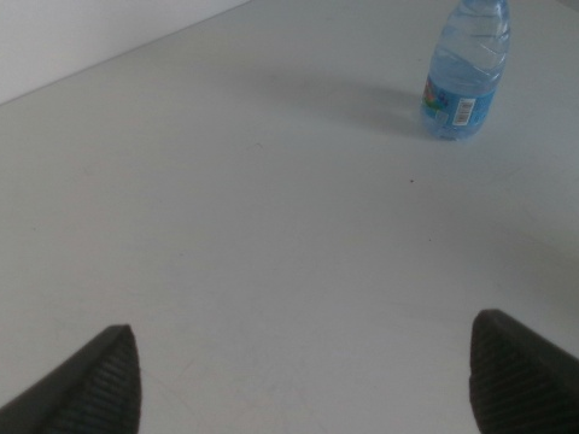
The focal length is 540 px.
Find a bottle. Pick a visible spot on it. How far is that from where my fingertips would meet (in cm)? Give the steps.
Where the fingertips would meet: at (316, 350), depth ~ 11.9 cm
Bottle: at (474, 42), depth ~ 46.7 cm
Forward = object depth - fingertip depth = 46.7 - 11.9 = 34.8 cm
Right of the fingertips ~ 14.6 cm
Down from the fingertips ~ -17.9 cm
Total distance = sqrt(forward**2 + right**2 + down**2) = sqrt(34.8**2 + 14.6**2 + (-17.9)**2) = 41.8 cm
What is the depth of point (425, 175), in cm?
52.1
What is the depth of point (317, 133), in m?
0.556
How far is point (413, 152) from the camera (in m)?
0.541
